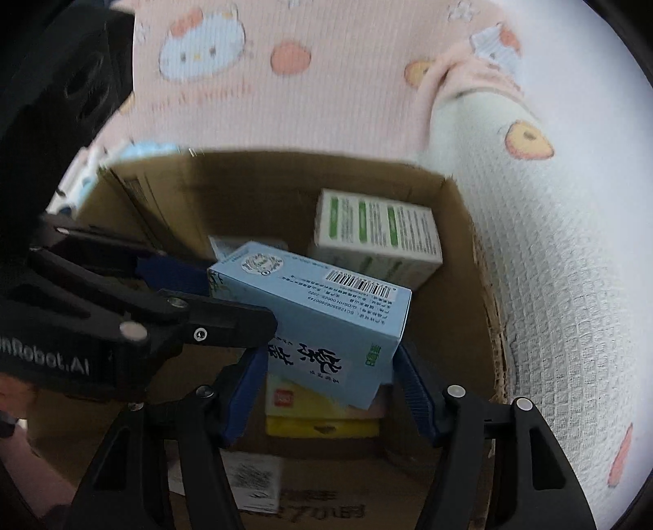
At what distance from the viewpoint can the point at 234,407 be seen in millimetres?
68

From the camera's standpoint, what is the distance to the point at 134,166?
153 millimetres

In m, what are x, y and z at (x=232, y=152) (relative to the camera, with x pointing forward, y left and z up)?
(0.158, 0.067, 0.088)

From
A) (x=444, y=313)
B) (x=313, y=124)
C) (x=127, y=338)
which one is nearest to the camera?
(x=127, y=338)

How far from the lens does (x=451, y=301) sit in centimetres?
14.8

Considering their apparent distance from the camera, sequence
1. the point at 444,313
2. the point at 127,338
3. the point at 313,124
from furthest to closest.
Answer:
1. the point at 313,124
2. the point at 444,313
3. the point at 127,338

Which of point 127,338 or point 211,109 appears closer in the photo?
point 127,338

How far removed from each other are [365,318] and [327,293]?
21mm

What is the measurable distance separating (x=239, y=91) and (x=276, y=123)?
0.089 m

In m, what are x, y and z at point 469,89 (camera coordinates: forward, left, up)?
(0.189, -0.162, 0.207)

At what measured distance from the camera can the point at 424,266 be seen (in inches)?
6.27

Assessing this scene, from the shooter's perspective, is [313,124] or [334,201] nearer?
[334,201]

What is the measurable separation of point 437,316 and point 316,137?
269 millimetres

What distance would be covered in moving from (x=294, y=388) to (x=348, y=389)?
0.289 feet

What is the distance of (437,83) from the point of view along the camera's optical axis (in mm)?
213

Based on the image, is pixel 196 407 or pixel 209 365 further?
pixel 209 365

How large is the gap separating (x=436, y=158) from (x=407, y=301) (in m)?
0.228

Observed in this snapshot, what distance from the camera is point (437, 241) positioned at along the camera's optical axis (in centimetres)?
16.3

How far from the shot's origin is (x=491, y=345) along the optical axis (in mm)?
106

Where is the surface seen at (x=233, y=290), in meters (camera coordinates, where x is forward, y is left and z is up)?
(0.113, 0.044, -0.008)

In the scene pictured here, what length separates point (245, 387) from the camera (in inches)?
3.13

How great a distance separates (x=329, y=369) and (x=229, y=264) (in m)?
0.072

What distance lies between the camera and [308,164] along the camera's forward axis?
16.8 cm
